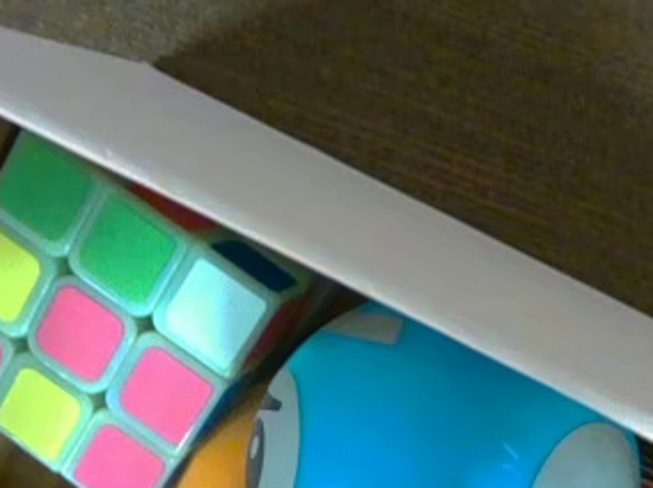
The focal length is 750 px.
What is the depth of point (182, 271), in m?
0.137
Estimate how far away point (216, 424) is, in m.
0.143
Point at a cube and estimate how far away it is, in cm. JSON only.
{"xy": [81, 333], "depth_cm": 14.2}
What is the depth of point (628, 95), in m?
0.172
